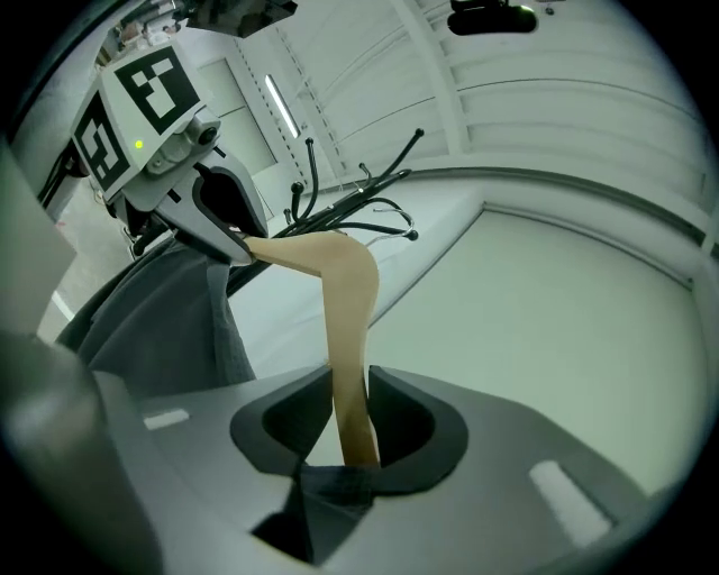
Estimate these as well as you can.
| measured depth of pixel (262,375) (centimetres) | 47.8 |
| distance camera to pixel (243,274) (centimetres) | 30.8 |
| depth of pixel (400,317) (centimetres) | 66.7 |
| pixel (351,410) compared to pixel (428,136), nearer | pixel (351,410) |
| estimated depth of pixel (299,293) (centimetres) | 65.1 |
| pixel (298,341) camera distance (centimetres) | 51.9 |
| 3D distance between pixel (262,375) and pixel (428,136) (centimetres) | 204.7 |
